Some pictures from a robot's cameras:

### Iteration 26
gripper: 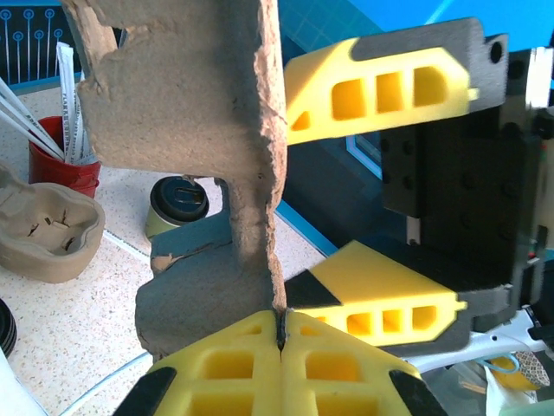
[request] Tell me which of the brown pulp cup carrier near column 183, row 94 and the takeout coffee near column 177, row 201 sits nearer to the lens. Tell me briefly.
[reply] The brown pulp cup carrier, by the look of it.
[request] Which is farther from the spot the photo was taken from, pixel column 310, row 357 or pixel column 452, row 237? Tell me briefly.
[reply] Farther: pixel column 452, row 237

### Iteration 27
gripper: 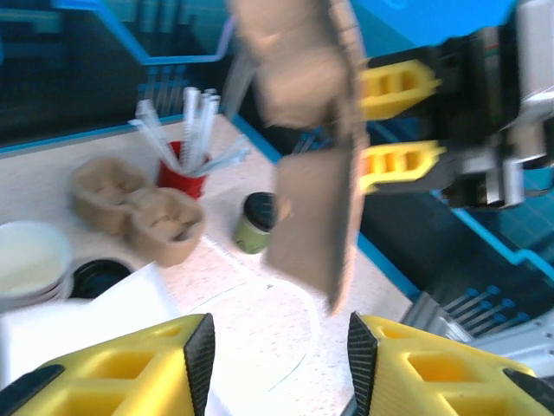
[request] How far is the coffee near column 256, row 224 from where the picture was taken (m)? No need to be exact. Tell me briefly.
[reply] I'd say 0.58 m.
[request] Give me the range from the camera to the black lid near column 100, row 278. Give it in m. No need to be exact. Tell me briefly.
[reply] That's 0.48 m.
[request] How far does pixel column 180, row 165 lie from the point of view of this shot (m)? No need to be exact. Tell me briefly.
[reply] The depth is 0.65 m.

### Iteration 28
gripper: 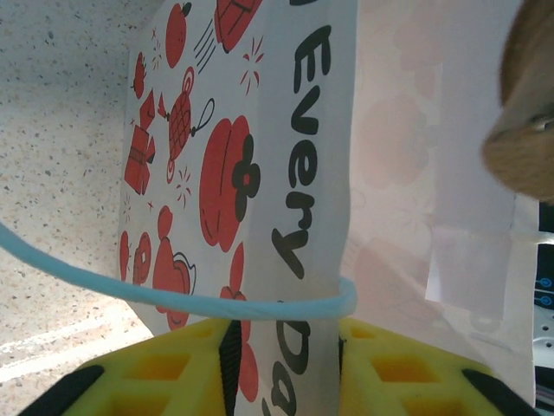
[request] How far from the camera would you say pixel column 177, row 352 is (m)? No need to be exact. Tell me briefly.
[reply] Depth: 0.07 m.
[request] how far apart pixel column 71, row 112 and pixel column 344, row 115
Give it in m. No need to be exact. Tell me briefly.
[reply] Roughly 0.26 m in a straight line.
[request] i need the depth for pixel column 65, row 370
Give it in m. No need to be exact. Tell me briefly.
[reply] The camera is 0.26 m from pixel column 65, row 370.

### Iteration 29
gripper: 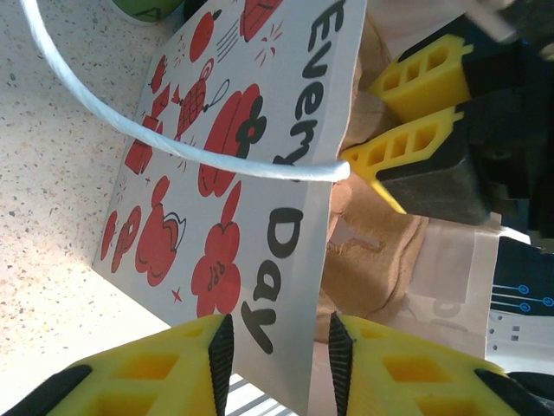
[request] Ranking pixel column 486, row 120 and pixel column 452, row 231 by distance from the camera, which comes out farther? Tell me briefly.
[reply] It would be pixel column 452, row 231.
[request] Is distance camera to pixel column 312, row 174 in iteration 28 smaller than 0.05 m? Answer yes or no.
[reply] No
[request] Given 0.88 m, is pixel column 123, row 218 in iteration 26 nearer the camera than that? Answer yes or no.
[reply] Yes
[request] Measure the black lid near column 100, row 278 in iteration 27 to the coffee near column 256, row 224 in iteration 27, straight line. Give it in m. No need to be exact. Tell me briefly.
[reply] I get 0.25 m.
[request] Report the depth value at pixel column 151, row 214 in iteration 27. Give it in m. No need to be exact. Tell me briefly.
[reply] 0.55 m from the camera.
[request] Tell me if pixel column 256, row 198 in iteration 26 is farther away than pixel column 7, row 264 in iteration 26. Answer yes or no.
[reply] No
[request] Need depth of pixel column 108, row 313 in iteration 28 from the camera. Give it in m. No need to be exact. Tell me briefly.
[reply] Around 0.28 m.
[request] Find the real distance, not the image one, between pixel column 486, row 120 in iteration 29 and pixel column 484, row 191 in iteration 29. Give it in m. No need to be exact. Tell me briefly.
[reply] Straight line: 0.03 m.
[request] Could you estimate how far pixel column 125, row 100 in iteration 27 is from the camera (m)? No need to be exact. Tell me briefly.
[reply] Roughly 0.74 m from the viewpoint.
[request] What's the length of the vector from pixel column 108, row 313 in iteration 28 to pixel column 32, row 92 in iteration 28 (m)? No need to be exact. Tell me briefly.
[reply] Around 0.18 m.
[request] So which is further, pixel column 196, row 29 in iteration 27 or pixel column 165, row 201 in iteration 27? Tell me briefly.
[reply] Pixel column 196, row 29 in iteration 27 sits farther back.
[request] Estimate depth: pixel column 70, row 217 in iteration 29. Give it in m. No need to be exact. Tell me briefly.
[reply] Close to 0.28 m.
